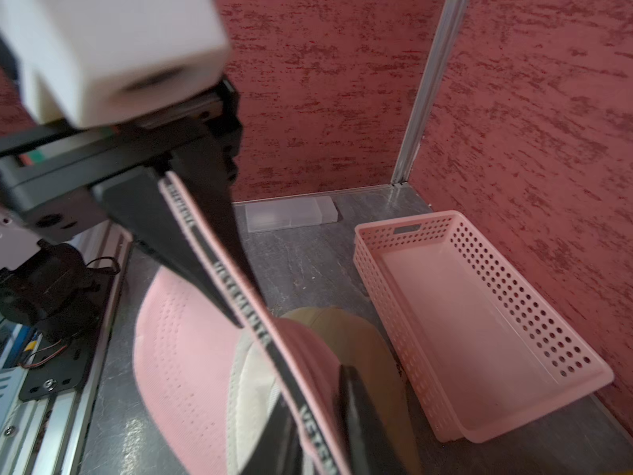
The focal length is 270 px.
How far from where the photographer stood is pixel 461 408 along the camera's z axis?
391mm

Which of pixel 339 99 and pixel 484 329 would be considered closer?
pixel 484 329

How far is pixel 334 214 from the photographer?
2.091 feet

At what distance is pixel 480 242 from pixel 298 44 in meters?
0.524

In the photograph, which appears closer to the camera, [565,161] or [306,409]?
[306,409]

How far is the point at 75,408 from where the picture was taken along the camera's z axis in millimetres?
356

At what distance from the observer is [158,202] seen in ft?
0.350

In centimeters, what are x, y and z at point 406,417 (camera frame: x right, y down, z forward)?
(12.6, 23.2, 37.4)

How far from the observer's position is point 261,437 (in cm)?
6.8

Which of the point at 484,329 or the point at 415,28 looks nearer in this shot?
the point at 484,329

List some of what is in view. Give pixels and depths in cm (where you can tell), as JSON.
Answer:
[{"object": "corner post", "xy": [421, 102], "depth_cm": 68.6}, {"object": "clear plastic box", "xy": [290, 214]}]

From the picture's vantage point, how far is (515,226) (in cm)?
52.7

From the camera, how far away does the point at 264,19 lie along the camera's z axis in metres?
0.492

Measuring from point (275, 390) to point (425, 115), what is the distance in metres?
0.745

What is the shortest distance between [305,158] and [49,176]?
2.121 ft

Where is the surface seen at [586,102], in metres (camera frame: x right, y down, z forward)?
(0.405, -0.189, 0.390)

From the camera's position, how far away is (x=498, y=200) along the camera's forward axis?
55.3 cm

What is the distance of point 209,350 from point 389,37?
66.8cm
